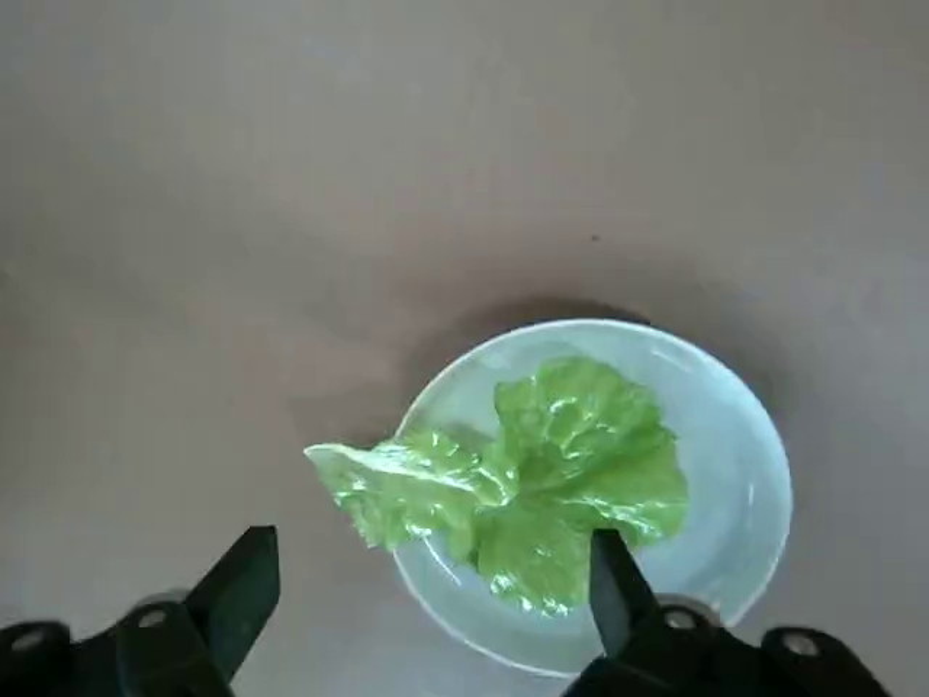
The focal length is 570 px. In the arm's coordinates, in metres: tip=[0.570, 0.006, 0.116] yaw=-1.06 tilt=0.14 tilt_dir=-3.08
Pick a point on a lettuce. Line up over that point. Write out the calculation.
Lettuce: pixel (537, 471)
Going straight down, the gripper lands at: (467, 409)
Offset right in the image ~ 0.032 m
Offset up in the image ~ -0.028 m
Image right, in the arm's axes = (cos(yaw), sin(yaw)) = (cos(-1.06), sin(-1.06)) = (0.489, -0.872)
Image up, in the arm's axes = (-sin(yaw), cos(yaw)) = (0.872, 0.489)
Move = offset right * image right + offset up * image up = 0.032 * (0.489, -0.872) + (-0.028) * (0.872, 0.489) = (-0.009, -0.042) m
New position = tip + move = (0.570, 0.006) + (-0.009, -0.042) = (0.561, -0.036) m
Distance to move = sqrt((-0.009)**2 + (-0.042)**2) = 0.043 m
Lined up before moving (within 0.02 m)? 0.043 >= 0.02, so no
